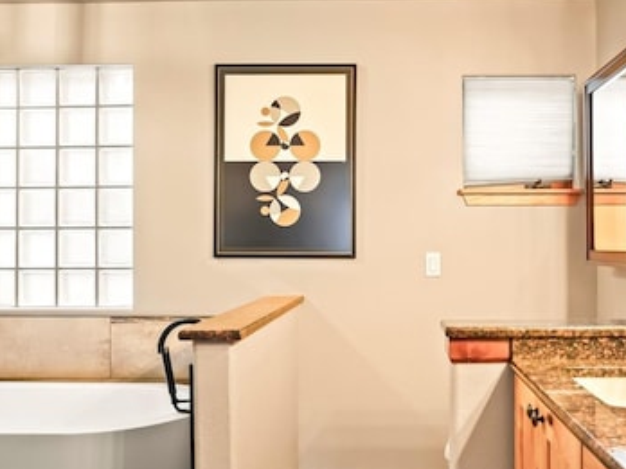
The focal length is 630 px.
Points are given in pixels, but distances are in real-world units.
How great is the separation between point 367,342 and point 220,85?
1.52 m

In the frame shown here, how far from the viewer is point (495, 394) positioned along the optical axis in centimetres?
198

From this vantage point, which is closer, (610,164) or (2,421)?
(610,164)

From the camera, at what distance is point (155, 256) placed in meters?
3.37

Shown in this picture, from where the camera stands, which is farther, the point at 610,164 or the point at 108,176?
the point at 108,176

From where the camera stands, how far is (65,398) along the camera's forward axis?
128 inches

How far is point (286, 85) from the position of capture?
332 centimetres

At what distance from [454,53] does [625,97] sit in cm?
102

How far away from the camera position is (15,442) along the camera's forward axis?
2416 millimetres

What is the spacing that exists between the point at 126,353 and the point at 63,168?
1.06 metres

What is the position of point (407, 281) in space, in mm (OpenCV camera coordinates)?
(488, 240, 3201)

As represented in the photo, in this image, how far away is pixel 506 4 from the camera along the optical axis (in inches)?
124

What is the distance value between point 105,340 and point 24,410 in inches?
19.6

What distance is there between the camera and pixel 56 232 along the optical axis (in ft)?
11.7

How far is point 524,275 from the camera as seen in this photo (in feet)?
10.3

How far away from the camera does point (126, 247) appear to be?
350cm

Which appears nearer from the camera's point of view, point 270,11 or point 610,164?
point 610,164

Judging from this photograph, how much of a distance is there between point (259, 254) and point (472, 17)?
1630 millimetres

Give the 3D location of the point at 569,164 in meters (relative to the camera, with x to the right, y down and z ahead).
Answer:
(1.33, -0.37, 3.16)

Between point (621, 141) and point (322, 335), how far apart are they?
169 cm

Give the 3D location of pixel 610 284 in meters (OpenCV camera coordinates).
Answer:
(1.43, 0.24, 2.89)
